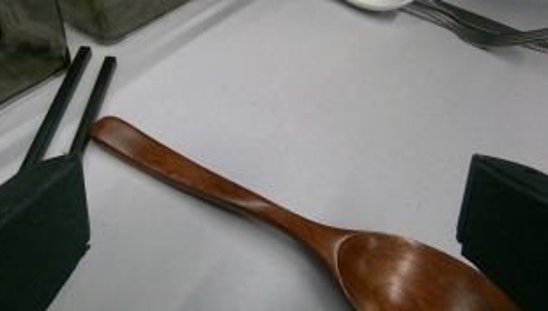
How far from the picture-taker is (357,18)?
28.3 cm

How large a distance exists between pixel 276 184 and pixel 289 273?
0.040 meters

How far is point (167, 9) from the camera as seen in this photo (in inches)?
9.52

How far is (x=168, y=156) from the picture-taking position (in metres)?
0.162

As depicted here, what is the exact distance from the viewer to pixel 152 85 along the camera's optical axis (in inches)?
7.85

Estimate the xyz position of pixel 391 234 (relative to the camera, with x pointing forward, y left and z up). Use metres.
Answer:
(0.164, -0.048, -0.032)

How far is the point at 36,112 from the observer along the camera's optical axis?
17.4cm

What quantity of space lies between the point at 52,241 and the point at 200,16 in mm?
215

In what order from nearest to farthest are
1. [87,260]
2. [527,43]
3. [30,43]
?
[87,260], [30,43], [527,43]

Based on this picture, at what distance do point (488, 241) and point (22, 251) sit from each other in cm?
8.7

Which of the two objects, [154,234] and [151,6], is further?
[151,6]

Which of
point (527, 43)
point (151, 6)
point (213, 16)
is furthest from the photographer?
point (527, 43)

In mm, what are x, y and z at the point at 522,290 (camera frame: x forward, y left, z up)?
(76, -46, -25)

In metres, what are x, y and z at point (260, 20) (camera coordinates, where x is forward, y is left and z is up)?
(0.261, 0.009, 0.094)

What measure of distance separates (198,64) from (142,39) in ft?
0.135

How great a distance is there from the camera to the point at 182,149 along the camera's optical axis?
17.4cm

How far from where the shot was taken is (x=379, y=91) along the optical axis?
22.9 centimetres

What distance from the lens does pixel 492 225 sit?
3.17 inches

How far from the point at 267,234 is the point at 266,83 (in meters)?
0.095

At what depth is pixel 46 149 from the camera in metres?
0.161

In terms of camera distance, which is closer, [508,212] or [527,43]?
[508,212]

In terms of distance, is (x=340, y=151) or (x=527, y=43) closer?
(x=340, y=151)

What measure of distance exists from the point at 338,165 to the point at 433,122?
2.76 inches
